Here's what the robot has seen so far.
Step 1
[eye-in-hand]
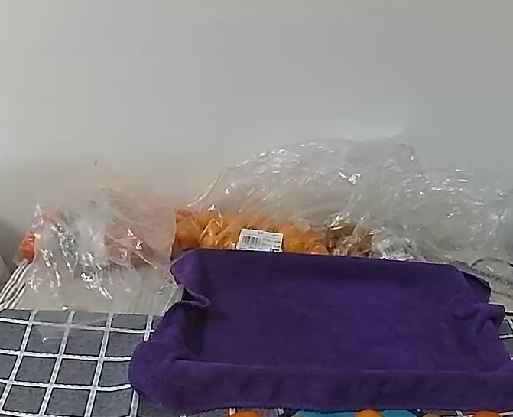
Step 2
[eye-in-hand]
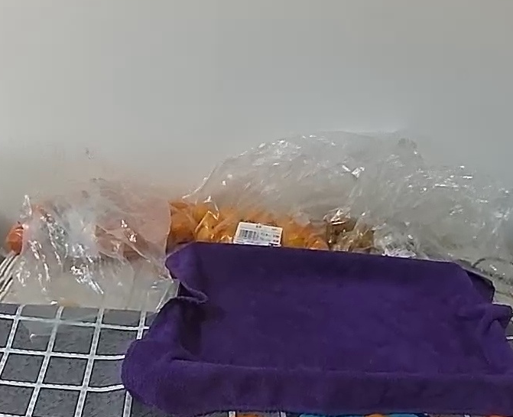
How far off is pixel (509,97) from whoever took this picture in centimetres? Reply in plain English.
Seen from the camera, pixel (509,97) lies at a depth of 64.0 cm.
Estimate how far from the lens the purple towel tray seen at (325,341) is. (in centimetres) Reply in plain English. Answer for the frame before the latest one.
The purple towel tray seen at (325,341) lies at roughly 46.1 cm from the camera.
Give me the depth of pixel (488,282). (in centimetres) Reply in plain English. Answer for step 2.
Relative to the camera, pixel (488,282) sits at a depth of 54.1 cm.
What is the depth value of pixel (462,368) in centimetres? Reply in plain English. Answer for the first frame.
The range from the camera to pixel (462,368) is 42.7 cm.
